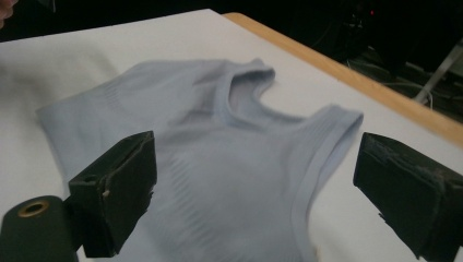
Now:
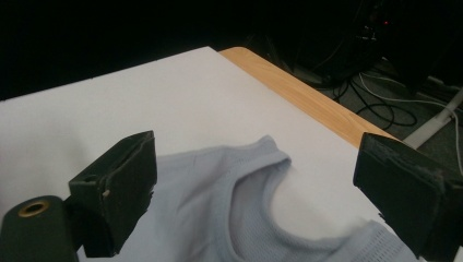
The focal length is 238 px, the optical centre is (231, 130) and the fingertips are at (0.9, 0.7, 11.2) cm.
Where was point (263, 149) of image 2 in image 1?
[253, 64]
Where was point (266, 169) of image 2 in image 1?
[256, 79]
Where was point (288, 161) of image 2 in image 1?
[273, 73]
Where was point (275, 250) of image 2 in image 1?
[262, 118]
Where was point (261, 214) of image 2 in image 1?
[252, 101]
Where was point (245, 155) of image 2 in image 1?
[239, 65]
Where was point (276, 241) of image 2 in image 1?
[263, 114]
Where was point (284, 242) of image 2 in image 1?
[268, 115]
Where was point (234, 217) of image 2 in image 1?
[232, 100]
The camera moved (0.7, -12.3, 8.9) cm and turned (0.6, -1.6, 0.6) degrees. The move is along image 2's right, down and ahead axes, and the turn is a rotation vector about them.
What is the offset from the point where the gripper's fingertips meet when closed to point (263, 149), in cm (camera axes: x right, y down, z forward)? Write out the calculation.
In image 1: (253, 64)
Lens distortion: small
Without the rotation = (253, 64) rotated by (-0.6, 1.6, -0.6) degrees = (259, 66)
Shift in y = 66 - 149 = -83 px
Pixels from centre = 66 - 130 = -64 px
Depth = (focal length * move down - pixels from centre * move ahead) / shift = (238 * (-12.3) - (-64) * 8.9) / (-83) = (-2927.4 - (-569.6)) / (-83) = -2357.8 / (-83) = 28.4 cm
Right of the camera = (x - centre x) * depth / focal length = (263 - 231) * 28.4 / 238 = 3.8 cm
Down from the camera = (y - centre y) * depth / focal length = (149 - 130) * 28.4 / 238 = 2.3 cm
From the fingertips = (right, down, depth) - fingertips = (3.8, 2.3, 28.4) - (0.9, 0.7, 11.2) = (2.9, 1.6, 17.2) cm
Between the fingers? no
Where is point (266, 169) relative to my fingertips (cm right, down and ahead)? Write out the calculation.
In image 1: (256, 79)
Lens distortion: small
Without the rotation = (256, 79) rotated by (-0.6, 1.6, -0.6) degrees = (262, 81)
Shift in y = 81 - 169 = -88 px
Pixels from centre = 81 - 130 = -49 px
Depth = (focal length * move down - pixels from centre * move ahead) / shift = (238 * (-12.3) - (-49) * 8.9) / (-88) = (-2927.4 - (-436.1)) / (-88) = -2491.3 / (-88) = 28.3 cm
Right of the camera ~ 4.3 cm
Down from the camera ~ 4.7 cm
From the fingertips = (right, down, depth) - fingertips = (4.3, 4.7, 28.3) - (0.9, 0.7, 11.2) = (3.4, 4.0, 17.1) cm
Between the fingers? no
